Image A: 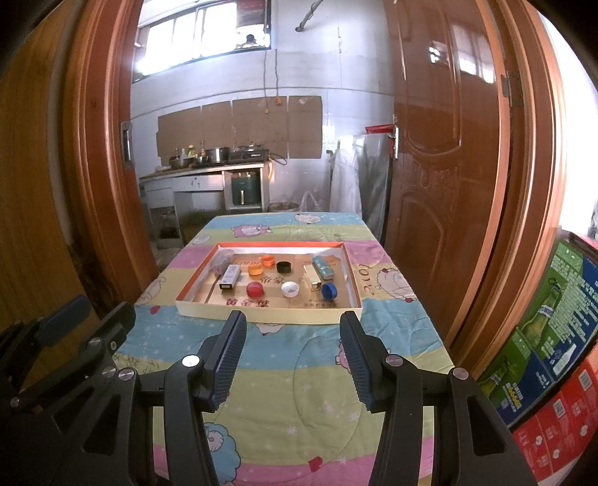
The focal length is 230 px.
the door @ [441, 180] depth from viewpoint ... 650 mm
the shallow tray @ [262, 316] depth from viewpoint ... 336 mm
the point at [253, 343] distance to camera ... 308 mm
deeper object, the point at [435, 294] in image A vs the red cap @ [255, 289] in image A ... the point at [435, 294] in image A
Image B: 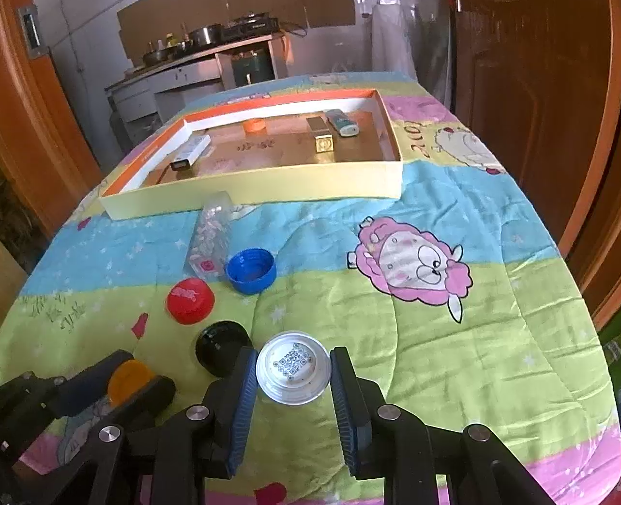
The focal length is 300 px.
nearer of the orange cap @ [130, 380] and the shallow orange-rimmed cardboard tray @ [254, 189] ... the orange cap
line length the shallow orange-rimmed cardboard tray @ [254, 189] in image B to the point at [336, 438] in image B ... 192 mm
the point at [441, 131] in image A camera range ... 592 mm
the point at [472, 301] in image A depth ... 528 mm
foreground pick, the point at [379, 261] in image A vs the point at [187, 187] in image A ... the point at [379, 261] in image A
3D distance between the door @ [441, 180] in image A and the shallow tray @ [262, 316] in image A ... 729 mm
